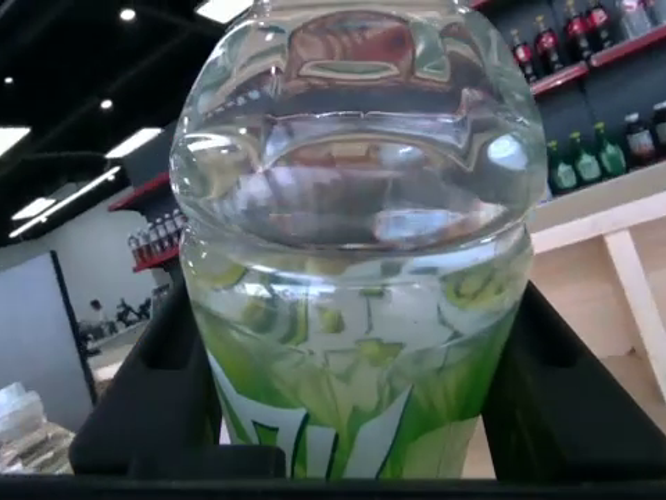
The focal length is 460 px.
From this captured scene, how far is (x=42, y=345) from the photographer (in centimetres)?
72.8

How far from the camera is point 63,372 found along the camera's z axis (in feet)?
2.36

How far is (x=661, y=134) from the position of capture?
152.4 centimetres

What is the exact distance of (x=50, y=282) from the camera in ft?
2.35

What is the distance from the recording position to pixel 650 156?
158.3cm

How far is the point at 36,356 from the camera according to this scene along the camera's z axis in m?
0.73

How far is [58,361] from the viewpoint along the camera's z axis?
2.367 ft

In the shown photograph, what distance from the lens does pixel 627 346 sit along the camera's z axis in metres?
0.49
